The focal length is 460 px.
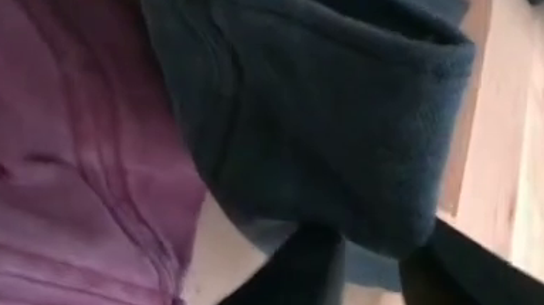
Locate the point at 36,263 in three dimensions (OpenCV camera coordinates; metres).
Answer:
(-0.070, 0.033, 0.148)

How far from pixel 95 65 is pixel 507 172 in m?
0.22

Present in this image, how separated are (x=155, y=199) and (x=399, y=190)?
10.0cm

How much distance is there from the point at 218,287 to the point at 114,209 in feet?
0.15

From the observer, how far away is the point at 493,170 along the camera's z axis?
0.830ft

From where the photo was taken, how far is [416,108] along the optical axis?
9.0cm

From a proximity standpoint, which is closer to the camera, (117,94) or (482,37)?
(117,94)

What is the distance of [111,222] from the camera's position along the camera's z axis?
0.16 meters

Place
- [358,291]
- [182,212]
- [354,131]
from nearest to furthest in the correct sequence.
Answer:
1. [354,131]
2. [182,212]
3. [358,291]

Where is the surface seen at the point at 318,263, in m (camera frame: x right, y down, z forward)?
(0.008, 0.017, 0.072)

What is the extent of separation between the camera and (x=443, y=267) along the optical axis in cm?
6.9

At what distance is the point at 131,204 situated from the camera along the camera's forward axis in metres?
0.16

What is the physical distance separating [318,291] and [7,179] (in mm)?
123

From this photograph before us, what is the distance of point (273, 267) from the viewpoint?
73 mm

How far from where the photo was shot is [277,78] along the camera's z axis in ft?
0.35

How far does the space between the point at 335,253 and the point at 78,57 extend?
12.7 cm

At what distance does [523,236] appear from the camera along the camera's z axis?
0.25 m

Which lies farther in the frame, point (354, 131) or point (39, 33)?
point (39, 33)

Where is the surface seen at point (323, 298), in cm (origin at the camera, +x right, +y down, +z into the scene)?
(0.7, 2.0, 6.2)

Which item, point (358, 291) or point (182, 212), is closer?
point (182, 212)

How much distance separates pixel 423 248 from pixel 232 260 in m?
0.11

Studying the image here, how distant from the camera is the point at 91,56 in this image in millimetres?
168

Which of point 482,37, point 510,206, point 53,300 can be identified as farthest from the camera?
point 482,37
